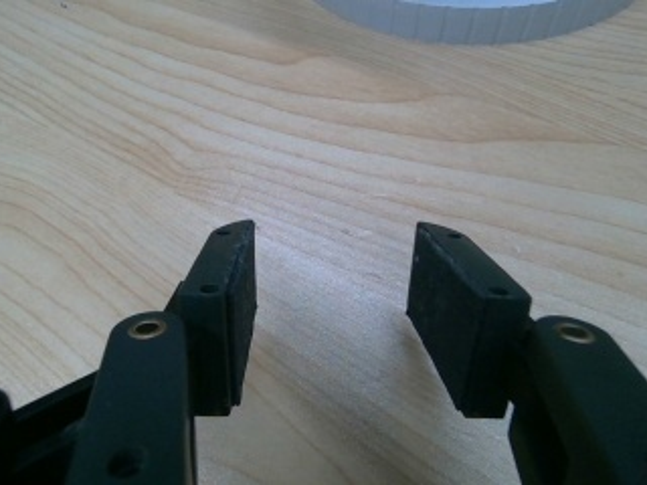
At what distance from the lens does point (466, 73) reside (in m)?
0.167

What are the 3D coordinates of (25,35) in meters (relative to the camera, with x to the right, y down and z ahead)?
(-0.140, -0.098, 0.198)

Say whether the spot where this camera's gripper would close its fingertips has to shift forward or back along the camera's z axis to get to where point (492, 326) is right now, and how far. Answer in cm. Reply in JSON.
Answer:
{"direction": "back", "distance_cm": 4.1}

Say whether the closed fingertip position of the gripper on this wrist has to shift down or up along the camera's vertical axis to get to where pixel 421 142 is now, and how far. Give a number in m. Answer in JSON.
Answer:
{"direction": "up", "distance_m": 0.040}

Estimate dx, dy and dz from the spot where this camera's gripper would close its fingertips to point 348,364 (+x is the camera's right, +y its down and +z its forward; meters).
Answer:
(0.004, 0.024, -0.001)

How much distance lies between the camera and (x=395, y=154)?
5.79 inches

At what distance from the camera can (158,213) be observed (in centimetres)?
13.9

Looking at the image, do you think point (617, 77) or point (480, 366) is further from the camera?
point (617, 77)

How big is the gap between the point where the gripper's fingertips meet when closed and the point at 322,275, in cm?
1.3

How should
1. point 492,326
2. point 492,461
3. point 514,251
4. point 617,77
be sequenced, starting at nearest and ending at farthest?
point 492,326 < point 492,461 < point 514,251 < point 617,77

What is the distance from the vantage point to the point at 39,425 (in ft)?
0.198

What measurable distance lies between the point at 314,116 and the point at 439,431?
10.9 centimetres

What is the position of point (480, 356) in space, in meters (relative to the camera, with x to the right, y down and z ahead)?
(0.026, 0.019, 0.074)

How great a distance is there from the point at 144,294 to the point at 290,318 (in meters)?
0.044

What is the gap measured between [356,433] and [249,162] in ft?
0.299

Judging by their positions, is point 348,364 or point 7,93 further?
point 7,93

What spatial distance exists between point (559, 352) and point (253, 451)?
7.1 cm

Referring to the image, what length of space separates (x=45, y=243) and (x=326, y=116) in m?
0.104

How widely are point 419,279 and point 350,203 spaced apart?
1.86 inches

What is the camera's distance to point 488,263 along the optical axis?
0.081 m

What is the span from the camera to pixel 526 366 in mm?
70

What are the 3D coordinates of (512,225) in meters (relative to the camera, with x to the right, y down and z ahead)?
(0.055, -0.005, 0.131)

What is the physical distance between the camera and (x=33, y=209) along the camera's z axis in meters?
0.143

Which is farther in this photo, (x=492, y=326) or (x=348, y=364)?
(x=348, y=364)

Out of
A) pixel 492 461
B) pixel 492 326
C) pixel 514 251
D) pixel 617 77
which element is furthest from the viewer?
pixel 617 77

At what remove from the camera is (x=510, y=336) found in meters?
0.073

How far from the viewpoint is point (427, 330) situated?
104 millimetres
